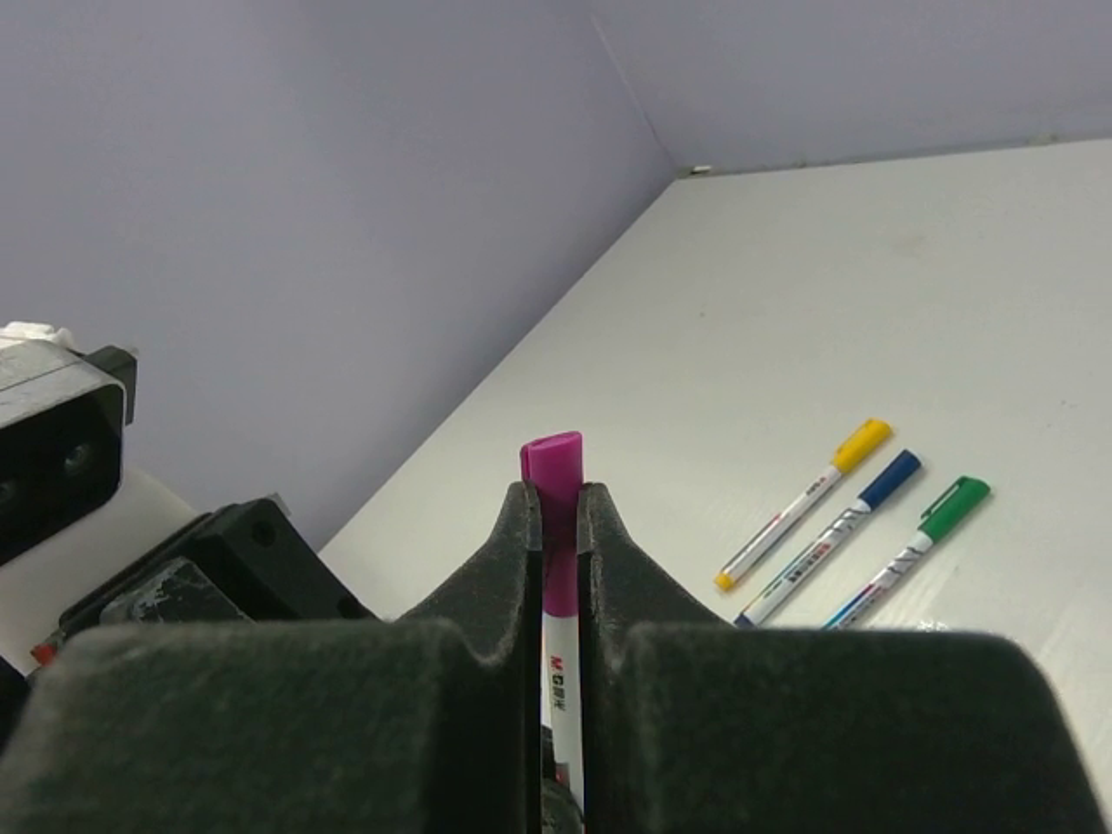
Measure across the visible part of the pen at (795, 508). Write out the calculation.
Actual span: about 13.9 cm
Endpoints: (718, 583), (884, 422)
Apparent span = sqrt((884 - 718)^2 + (583 - 422)^2) = 231 px
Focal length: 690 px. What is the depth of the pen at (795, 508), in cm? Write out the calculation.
Distance = focal length * actual span / apparent span = 690 * 13.9 / 231 = 41.5 cm
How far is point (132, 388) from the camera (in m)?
0.17
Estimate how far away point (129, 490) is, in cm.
18.0
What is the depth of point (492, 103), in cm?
73.0
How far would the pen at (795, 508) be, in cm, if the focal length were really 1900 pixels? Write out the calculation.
Distance = focal length * actual span / apparent span = 1900 * 13.9 / 231 = 114.3 cm
